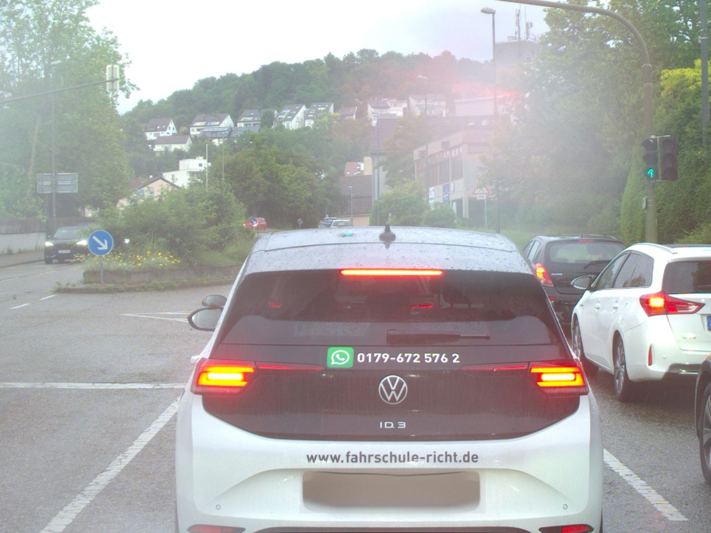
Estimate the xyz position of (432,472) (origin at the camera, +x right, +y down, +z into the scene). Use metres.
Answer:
(0.29, 0.77, 5.72)

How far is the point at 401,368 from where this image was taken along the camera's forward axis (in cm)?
579

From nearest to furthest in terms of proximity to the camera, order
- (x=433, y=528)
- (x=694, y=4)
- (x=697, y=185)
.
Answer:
(x=433, y=528), (x=697, y=185), (x=694, y=4)

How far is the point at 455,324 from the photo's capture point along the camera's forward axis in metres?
5.80

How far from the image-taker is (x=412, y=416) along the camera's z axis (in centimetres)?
577

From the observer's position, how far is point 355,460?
5.73 metres

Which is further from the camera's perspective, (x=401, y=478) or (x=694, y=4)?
(x=694, y=4)

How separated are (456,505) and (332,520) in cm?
47

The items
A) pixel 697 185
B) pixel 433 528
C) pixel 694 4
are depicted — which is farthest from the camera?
pixel 694 4

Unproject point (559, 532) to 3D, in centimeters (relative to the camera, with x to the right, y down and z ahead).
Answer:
(78, 101, 580)

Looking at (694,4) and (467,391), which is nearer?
(467,391)

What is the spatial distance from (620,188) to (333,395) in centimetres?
3563

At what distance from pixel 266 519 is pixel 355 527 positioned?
1.11 feet

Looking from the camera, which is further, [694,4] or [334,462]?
[694,4]

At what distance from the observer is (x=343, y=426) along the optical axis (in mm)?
5747

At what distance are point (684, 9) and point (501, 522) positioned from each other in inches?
2079

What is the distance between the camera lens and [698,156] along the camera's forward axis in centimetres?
3301

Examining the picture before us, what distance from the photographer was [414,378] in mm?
5819

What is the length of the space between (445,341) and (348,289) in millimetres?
421

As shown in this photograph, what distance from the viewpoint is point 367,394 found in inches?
227

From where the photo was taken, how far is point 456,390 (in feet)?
18.9

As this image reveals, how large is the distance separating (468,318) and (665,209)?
2405 cm

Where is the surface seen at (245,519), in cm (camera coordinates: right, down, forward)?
(-42, 95, 578)
